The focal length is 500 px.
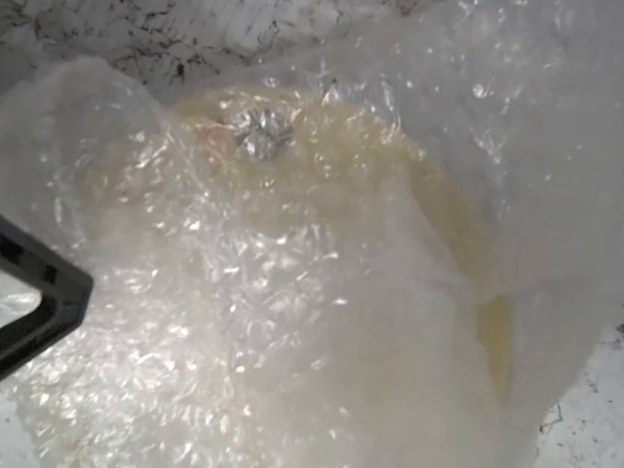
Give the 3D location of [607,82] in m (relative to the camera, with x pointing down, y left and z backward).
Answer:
(-0.047, -0.098, -0.169)

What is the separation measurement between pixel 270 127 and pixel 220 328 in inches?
2.47

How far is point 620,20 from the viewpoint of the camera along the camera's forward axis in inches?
6.56

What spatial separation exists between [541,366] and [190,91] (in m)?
0.152

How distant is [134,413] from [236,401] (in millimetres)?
32

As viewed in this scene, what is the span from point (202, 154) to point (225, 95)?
0.021m

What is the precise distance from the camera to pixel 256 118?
0.548 ft

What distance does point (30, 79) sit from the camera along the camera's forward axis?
171mm

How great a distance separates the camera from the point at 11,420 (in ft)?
0.605

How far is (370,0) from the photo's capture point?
167 mm

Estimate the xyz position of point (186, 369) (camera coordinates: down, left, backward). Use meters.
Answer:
(0.039, 0.039, -0.153)

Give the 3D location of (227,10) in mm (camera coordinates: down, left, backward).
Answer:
(-68, 27, -168)

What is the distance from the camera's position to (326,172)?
0.167m

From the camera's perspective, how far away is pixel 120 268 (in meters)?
0.153

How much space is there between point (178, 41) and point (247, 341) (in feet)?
0.309

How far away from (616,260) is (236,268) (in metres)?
0.131

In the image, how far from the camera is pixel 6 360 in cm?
12.3

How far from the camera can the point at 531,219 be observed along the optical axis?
0.173 m
